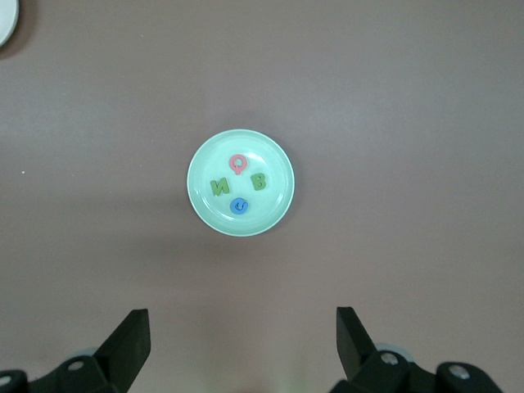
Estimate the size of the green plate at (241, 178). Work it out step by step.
Actual size ~ 19.8 cm
Edges: (241, 129), (241, 236)
Size in pixels = 236 - 129 = 107 px
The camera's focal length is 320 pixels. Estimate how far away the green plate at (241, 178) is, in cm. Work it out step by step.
Depth = focal length * actual size / size in pixels = 320 * 19.8 / 107 = 59.2 cm
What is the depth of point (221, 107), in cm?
59.1
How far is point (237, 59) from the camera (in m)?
0.579
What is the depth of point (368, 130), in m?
0.589
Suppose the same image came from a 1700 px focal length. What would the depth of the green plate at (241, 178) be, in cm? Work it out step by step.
Depth = focal length * actual size / size in pixels = 1700 * 19.8 / 107 = 314.6 cm
